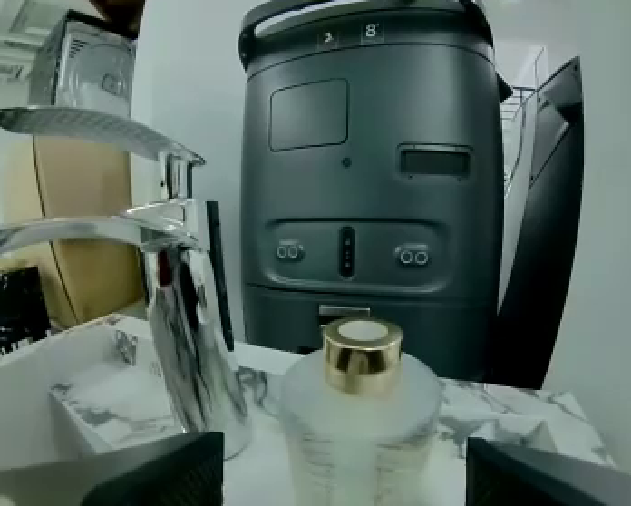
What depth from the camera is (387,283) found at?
469 millimetres

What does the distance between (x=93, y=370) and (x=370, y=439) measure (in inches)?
11.86

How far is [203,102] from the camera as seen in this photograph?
0.685m

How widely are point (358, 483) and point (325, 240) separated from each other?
0.440m

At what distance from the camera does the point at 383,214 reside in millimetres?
461

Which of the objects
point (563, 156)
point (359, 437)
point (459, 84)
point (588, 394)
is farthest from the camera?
point (563, 156)

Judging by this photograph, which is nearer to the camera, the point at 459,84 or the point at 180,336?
the point at 180,336

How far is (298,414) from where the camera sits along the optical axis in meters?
0.087

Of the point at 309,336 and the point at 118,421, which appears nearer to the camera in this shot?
the point at 118,421

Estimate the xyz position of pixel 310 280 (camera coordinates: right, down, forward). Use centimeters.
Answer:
(-0.9, 5.1, 52.0)

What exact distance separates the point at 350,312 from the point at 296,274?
0.421 ft

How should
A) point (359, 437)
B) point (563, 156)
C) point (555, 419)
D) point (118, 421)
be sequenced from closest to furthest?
point (359, 437) → point (555, 419) → point (118, 421) → point (563, 156)

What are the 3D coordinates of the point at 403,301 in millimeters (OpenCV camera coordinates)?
(153, 83, 459)

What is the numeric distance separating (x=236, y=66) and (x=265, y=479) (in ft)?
3.185

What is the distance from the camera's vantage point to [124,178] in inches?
23.83

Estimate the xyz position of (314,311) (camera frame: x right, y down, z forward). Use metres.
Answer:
(-0.003, 0.110, 0.519)

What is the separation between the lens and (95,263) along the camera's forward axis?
1.852ft

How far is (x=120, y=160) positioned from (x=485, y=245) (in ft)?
2.621

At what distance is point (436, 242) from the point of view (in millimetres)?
439

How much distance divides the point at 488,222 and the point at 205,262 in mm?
466

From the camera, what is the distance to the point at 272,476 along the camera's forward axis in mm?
124

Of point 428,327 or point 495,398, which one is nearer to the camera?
point 495,398

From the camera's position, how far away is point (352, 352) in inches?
3.48
